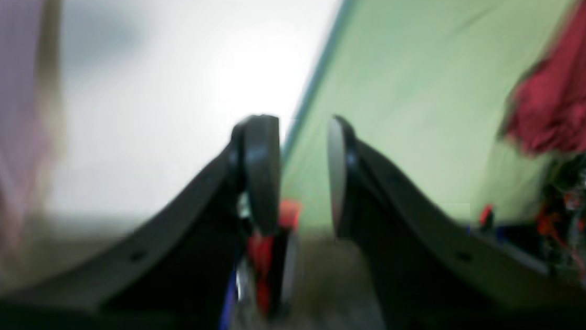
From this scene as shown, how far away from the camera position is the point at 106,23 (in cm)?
14.2

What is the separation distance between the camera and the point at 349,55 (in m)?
0.22

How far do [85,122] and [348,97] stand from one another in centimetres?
18.2

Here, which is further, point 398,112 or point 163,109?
point 398,112

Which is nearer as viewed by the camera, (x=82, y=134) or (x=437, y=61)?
(x=82, y=134)

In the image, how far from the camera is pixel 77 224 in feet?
0.58

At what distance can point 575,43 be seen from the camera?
0.38 m

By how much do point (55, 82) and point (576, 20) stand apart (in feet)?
1.87

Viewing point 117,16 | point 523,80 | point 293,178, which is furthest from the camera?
point 523,80

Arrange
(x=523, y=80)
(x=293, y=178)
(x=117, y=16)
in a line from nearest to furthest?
(x=117, y=16)
(x=293, y=178)
(x=523, y=80)

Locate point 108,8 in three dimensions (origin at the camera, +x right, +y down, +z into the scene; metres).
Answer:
(-0.089, -0.076, 0.139)

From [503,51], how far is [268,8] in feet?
1.02

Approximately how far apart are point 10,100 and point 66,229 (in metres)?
0.08

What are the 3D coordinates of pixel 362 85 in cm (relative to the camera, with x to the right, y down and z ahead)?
(6.0, -6.8, 24.3)

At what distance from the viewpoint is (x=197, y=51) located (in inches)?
6.63

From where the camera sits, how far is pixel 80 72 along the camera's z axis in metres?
0.15

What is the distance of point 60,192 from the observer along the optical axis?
6.52 inches

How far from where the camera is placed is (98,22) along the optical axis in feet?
0.46

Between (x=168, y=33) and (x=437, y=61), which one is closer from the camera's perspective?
(x=168, y=33)

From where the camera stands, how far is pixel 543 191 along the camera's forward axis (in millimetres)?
525

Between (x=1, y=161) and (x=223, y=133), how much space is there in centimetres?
11.3

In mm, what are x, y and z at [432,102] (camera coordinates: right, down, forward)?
(150, -67, 302)

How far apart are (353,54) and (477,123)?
0.796ft
